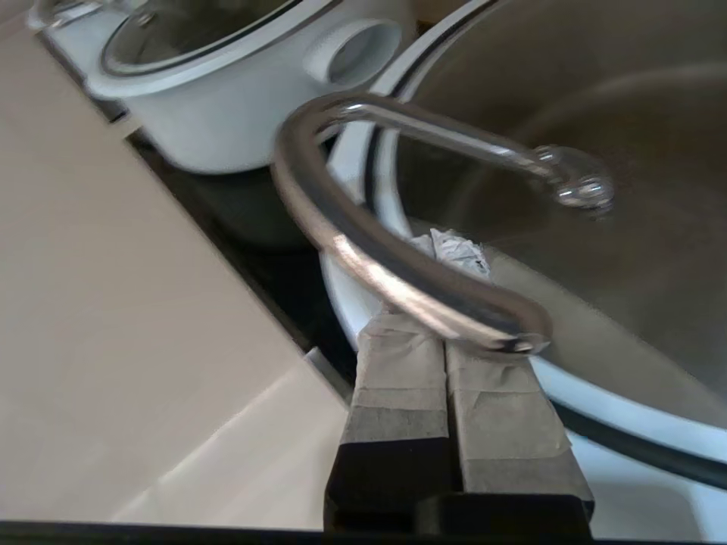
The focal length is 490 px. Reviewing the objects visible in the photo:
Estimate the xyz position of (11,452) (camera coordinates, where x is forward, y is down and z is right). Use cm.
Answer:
(37.0, 13.2, -25.7)

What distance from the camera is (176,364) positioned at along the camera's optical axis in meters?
0.362

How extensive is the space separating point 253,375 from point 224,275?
0.109 m

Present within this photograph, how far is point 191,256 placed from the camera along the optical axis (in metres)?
0.439

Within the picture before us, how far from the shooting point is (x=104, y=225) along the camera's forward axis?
53.3 cm

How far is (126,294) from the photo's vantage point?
1.445 ft

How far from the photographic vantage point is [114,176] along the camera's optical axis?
60.0cm

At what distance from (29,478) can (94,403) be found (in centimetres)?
6.0

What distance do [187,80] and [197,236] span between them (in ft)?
0.438

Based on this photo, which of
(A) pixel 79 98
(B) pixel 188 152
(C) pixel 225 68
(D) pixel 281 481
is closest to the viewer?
(D) pixel 281 481

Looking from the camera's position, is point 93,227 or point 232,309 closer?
point 232,309

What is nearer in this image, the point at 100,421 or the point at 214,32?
the point at 100,421

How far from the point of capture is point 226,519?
27.0 cm

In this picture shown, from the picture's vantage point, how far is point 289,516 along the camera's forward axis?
0.839ft

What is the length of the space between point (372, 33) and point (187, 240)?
248mm

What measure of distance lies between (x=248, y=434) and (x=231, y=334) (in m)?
0.084

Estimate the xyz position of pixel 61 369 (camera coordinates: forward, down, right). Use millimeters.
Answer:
(410, 79, -245)

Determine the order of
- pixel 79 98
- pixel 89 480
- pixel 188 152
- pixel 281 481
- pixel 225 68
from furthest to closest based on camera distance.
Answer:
pixel 79 98
pixel 188 152
pixel 225 68
pixel 89 480
pixel 281 481

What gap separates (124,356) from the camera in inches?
15.37

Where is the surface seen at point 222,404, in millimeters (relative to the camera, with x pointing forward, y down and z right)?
(322, 86, -91)

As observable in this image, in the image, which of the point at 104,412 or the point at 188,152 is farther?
the point at 188,152

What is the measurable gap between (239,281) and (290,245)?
50mm

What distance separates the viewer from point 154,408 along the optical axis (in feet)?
1.127
